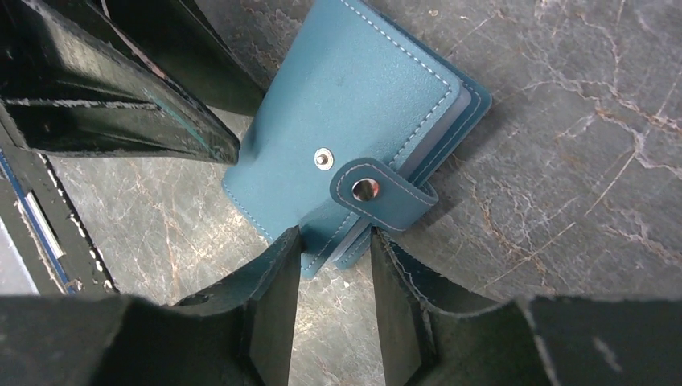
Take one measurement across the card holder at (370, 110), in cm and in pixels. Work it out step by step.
Physical size ≈ 8.3 cm
Opposite edges: (263, 100), (437, 196)
Size in the image = √((437 - 263)² + (196 - 100)²) = 199 px
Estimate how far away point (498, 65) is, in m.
0.13
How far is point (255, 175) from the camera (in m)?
0.16
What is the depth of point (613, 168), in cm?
11.8
